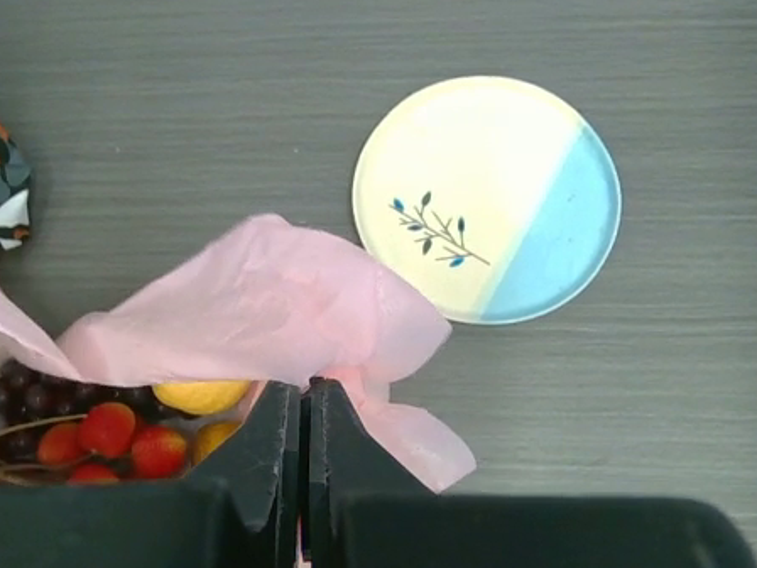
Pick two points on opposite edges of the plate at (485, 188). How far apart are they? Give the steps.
True span ≈ 20.7 cm
Opposite edges: (391, 112), (590, 280)
Apparent span = √((590 − 391)² + (280 − 112)²) = 260 px
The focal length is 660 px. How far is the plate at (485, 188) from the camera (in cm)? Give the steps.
Depth = focal length × true span ÷ apparent span = 660 × 20.7 ÷ 260 = 52.5 cm
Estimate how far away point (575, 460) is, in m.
0.49
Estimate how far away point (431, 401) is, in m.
0.50
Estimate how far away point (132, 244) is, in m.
0.55
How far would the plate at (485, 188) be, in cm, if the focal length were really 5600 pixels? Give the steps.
Depth = focal length × true span ÷ apparent span = 5600 × 20.7 ÷ 260 = 445.8 cm
